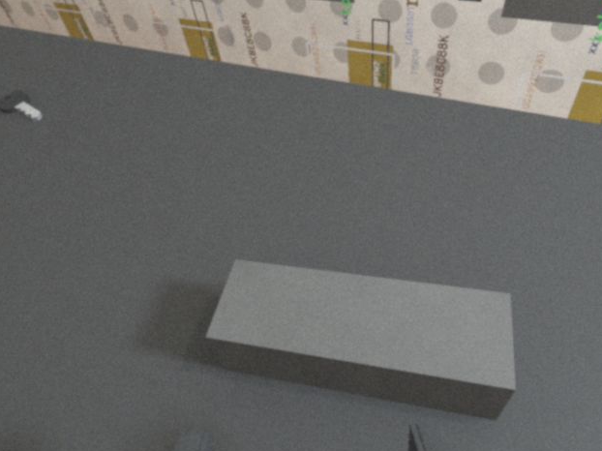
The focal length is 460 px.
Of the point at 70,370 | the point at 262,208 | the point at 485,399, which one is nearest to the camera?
the point at 485,399

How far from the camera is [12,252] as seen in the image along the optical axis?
22.9cm

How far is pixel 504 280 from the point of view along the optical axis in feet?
0.610

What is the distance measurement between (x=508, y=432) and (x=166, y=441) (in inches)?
4.54

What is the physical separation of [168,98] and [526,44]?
340 mm

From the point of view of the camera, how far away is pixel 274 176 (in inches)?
9.50

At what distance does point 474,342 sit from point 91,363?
0.145 m

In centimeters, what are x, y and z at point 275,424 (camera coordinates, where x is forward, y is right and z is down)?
(16.1, -0.9, 6.9)

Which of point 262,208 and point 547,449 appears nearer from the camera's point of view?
point 547,449

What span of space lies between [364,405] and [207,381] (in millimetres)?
59

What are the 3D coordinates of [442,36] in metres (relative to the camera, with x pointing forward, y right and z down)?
(0.469, 0.143, -0.191)

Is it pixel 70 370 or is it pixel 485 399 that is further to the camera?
pixel 70 370

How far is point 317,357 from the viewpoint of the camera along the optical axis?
0.480 ft

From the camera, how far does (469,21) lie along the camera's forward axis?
1.467 ft

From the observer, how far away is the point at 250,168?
9.74 inches

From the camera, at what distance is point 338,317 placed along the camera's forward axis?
0.502 feet

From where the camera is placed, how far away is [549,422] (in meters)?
0.151
